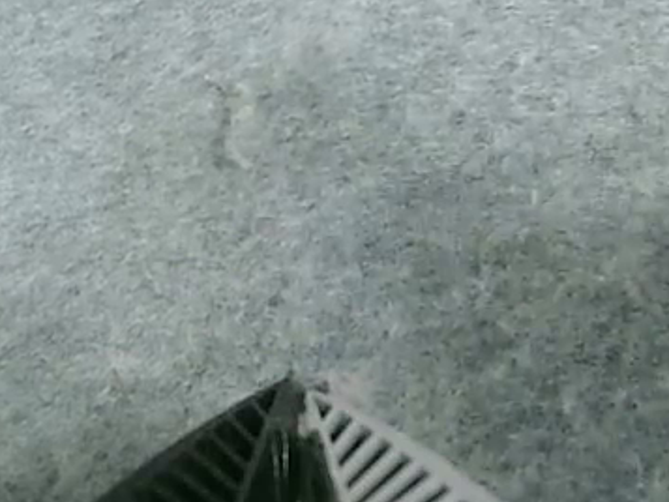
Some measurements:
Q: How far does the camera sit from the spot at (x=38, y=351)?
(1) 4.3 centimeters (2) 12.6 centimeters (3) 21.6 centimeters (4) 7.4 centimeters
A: (3)
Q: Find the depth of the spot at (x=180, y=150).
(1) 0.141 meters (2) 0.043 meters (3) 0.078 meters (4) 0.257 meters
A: (4)
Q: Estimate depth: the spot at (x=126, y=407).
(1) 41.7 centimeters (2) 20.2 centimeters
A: (2)
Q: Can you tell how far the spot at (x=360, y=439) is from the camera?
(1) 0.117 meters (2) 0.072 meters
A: (1)
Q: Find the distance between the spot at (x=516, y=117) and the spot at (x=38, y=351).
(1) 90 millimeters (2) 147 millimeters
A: (2)
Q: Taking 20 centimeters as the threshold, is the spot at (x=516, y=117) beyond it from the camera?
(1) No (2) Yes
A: (2)
